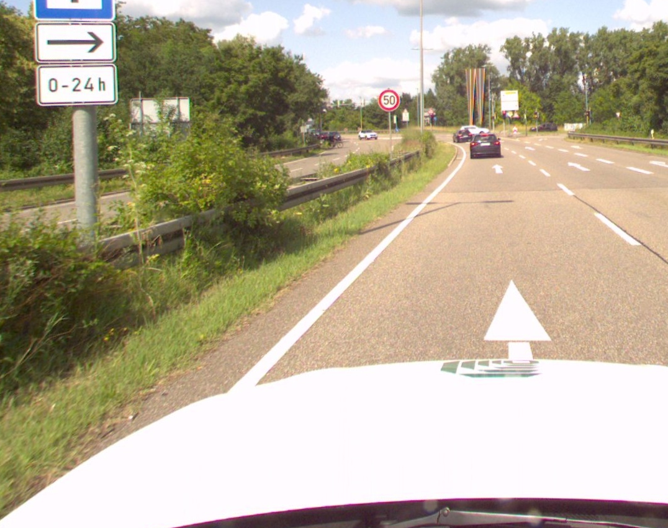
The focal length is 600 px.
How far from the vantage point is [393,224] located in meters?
10.2

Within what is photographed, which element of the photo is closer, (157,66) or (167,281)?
(167,281)

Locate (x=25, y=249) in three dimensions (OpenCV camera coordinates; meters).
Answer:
(-1.90, -0.15, 4.55)

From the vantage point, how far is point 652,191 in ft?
43.3

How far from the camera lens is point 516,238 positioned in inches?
329

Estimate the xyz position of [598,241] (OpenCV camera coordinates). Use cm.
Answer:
(363, -22, 784)

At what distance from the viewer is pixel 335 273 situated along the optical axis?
695 centimetres

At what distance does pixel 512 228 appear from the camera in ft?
30.1

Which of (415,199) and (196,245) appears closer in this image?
(196,245)

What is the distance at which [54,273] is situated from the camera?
4.61m

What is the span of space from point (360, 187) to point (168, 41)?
219 feet

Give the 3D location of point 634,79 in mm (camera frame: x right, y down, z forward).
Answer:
(31874, -18738, 57278)

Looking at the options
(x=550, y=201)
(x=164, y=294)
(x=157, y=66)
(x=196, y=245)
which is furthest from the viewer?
(x=157, y=66)

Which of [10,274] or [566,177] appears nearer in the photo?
[10,274]

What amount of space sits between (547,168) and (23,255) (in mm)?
20433

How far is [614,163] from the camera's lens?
75.2 ft

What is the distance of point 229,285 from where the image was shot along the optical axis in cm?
637

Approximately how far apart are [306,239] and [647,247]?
15.0 ft

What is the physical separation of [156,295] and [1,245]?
1.48 m

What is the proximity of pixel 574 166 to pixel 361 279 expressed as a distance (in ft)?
62.3

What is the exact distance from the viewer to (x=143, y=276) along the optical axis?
5517mm

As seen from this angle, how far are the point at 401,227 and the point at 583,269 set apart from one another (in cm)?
402

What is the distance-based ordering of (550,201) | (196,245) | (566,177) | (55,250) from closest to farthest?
(55,250) < (196,245) < (550,201) < (566,177)
